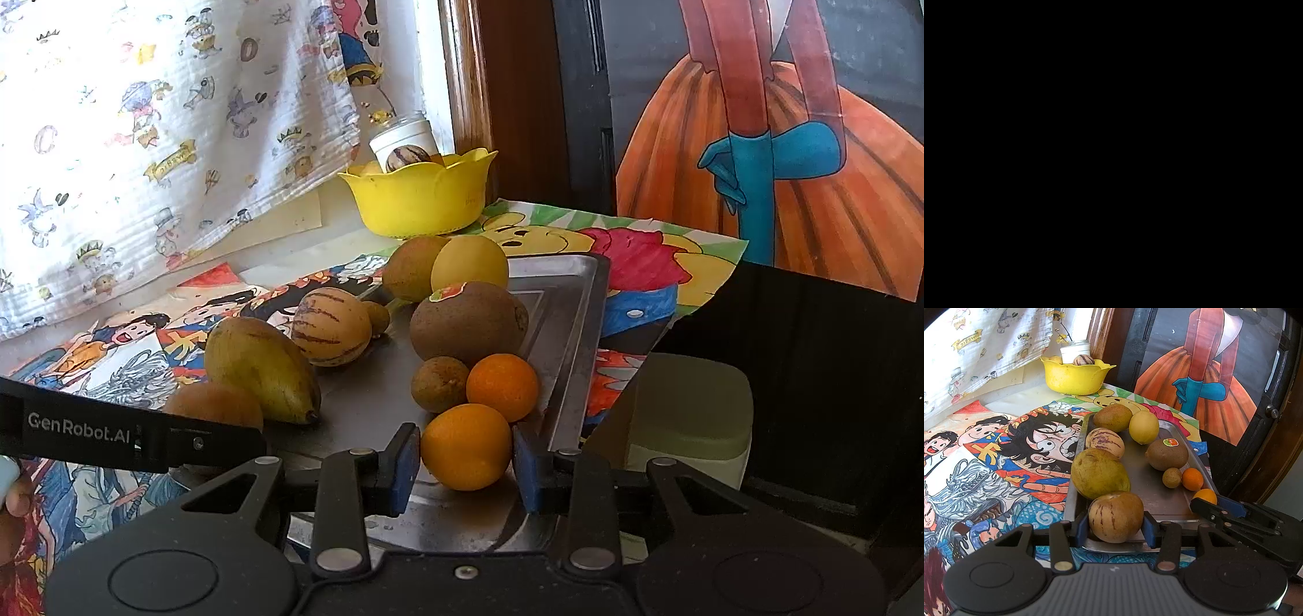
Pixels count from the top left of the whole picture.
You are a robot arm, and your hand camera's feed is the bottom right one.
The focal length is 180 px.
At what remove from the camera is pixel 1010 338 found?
0.888ft

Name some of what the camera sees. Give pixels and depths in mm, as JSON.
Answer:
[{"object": "small orange", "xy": [1192, 479], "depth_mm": 228}, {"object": "stickered kiwi", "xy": [1167, 455], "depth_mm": 233}, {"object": "white jar", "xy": [1075, 350], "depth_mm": 367}, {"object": "lemon", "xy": [1143, 427], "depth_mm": 285}, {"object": "yellow bowl", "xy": [1073, 377], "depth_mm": 387}, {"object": "metal tray", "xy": [1160, 500], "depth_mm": 221}]

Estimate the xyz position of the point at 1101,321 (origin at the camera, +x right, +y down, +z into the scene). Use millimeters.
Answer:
(-47, -511, 432)

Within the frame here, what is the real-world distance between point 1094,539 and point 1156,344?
2.614ft

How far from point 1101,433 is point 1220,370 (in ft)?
2.381

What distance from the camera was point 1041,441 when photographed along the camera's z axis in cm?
25.9

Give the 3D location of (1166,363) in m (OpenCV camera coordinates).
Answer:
(0.228, -0.486, 0.646)

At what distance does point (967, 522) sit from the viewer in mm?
124

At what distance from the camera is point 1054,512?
0.172 m

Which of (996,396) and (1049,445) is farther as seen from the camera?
(996,396)

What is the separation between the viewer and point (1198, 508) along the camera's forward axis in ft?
0.600

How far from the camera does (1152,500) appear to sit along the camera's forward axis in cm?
21.8

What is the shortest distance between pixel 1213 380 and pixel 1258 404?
264mm

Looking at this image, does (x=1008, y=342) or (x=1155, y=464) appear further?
(x=1008, y=342)

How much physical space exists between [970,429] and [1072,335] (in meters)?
0.509

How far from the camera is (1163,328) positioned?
548 millimetres

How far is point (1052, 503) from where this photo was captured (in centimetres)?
18.0

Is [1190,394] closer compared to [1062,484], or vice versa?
[1062,484]
